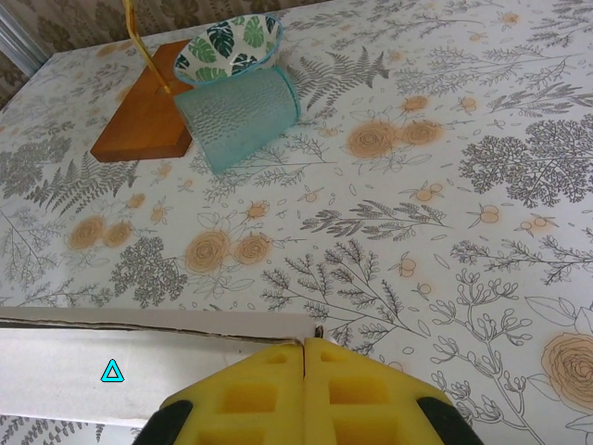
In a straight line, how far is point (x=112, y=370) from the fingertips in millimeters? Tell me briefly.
Straight-line range from the fingertips to point (x=112, y=370): 60 millimeters.

